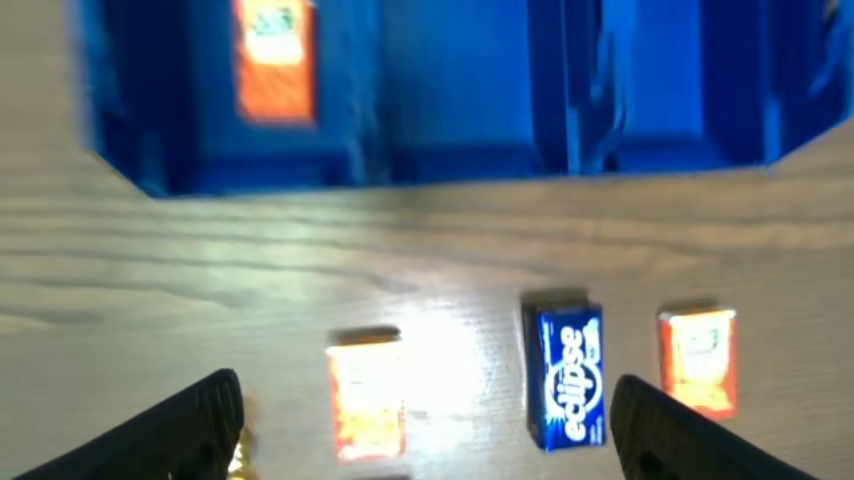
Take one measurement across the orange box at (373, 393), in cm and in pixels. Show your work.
True size: about 4.0 cm
Opposite edges: (331, 396), (403, 391)
Size in the image = sqrt((403 - 331)^2 + (396 - 391)^2) = 72 px
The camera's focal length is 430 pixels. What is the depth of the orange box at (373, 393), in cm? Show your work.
Distance from the camera = focal length * true size / size in the image = 430 * 4.0 / 72 = 23.9 cm
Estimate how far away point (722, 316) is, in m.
0.255
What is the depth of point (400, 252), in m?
0.245
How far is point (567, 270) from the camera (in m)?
0.255
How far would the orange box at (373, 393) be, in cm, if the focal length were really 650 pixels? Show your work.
Distance from the camera = focal length * true size / size in the image = 650 * 4.0 / 72 = 36.1 cm
